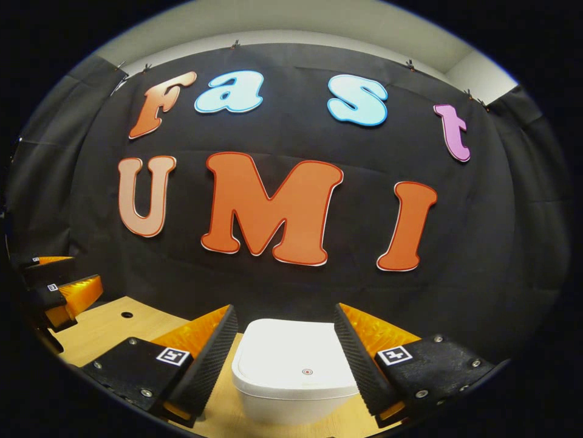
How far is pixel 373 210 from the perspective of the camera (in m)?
0.463

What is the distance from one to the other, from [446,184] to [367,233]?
0.321 meters

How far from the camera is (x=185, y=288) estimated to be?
20.47 inches

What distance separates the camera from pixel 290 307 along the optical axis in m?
0.513

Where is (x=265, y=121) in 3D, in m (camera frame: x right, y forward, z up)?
(-0.065, 0.442, 0.285)

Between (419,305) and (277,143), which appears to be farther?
(419,305)

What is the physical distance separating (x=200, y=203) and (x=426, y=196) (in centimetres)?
61.7

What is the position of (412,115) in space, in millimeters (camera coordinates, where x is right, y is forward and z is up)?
(367, 422, 353)

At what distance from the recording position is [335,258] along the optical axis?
48.3 cm

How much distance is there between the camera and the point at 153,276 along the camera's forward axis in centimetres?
51.6

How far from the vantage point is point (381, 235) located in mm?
474

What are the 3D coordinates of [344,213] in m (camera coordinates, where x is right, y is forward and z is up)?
(0.130, 0.464, 0.015)

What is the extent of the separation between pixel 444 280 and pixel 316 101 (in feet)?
2.496

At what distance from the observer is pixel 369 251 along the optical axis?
48.1cm

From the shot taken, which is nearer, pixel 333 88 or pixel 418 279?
pixel 333 88

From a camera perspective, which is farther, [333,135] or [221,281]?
[221,281]

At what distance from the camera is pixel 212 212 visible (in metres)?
0.462

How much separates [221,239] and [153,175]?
311 mm

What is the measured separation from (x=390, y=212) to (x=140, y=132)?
0.825 meters

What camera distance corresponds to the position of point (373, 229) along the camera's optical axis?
47.1 centimetres

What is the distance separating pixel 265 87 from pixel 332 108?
203mm
